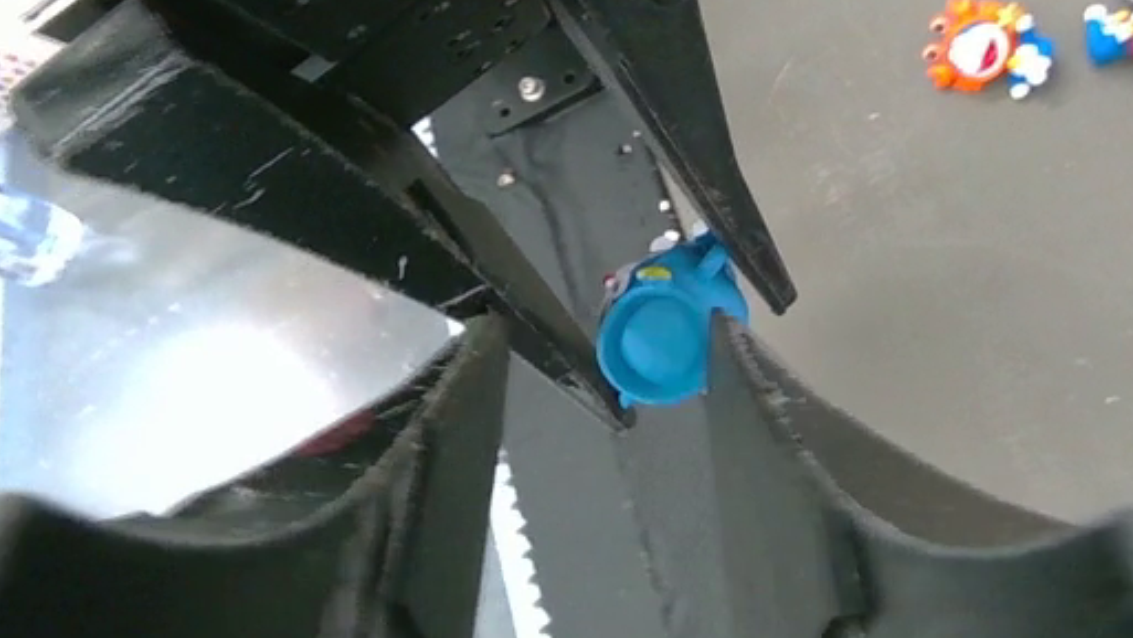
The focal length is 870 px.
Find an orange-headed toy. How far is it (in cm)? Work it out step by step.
Position in the image: (988, 38)
Edge pixels: (936, 40), (1053, 55)
Apparent size = √((1053 - 936)² + (55 - 40)²) = 118 px
True size ≈ 4.7 cm
Distance from the camera = focal length × true size / apparent size = 870 × 4.7 / 118 = 34.7 cm
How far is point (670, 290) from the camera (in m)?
0.158
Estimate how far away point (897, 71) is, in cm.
40.2
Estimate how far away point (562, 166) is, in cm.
45.2
